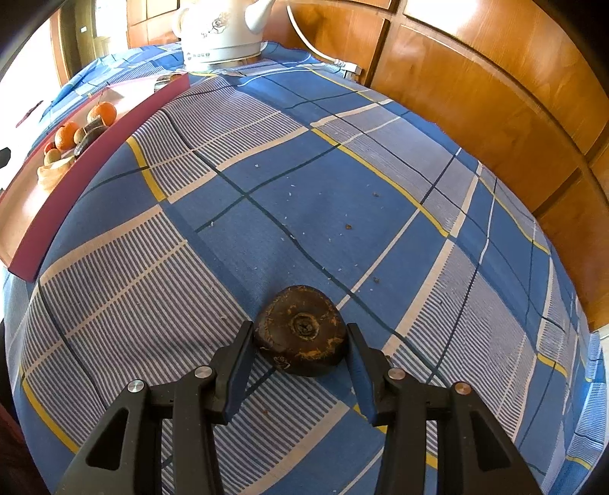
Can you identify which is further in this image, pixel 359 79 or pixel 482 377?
pixel 359 79

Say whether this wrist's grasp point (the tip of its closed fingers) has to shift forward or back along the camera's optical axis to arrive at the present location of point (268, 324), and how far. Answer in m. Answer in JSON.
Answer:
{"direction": "back", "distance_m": 0.027}

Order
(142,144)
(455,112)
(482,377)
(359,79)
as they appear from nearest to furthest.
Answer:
1. (482,377)
2. (142,144)
3. (455,112)
4. (359,79)

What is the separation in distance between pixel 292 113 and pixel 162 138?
13.6 cm

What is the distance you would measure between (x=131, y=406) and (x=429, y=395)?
100 millimetres

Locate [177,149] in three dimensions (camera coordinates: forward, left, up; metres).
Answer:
(0.165, 0.106, 0.101)

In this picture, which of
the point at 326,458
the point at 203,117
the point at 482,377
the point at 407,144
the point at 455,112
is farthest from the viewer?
the point at 455,112

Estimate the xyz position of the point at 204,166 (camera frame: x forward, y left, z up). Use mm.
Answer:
(162, 75, 79)

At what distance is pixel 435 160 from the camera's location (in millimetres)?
221

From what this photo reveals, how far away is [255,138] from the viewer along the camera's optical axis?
186 mm

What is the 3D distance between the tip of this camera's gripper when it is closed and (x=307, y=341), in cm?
3.2

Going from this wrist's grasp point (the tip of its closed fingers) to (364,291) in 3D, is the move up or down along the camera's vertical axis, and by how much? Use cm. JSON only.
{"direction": "up", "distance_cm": 2.1}

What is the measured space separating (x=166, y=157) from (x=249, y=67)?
0.28m

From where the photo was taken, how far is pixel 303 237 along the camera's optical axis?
14.8cm

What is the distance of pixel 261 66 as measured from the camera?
0.949ft

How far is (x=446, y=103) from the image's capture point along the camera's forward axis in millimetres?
250

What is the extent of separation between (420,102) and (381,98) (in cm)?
7.8

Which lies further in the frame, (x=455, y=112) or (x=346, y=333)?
(x=455, y=112)

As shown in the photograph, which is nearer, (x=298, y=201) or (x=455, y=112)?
(x=298, y=201)

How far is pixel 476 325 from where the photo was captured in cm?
13.9

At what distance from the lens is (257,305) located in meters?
0.12

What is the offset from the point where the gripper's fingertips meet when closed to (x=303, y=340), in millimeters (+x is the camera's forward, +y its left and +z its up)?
(-32, 0, 4)

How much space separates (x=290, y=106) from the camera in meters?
0.22

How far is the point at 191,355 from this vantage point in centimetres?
10.6

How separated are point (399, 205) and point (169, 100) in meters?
0.27

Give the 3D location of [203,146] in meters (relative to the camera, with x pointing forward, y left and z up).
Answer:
(0.172, 0.084, 0.104)

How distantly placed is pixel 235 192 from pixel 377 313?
4.90 inches
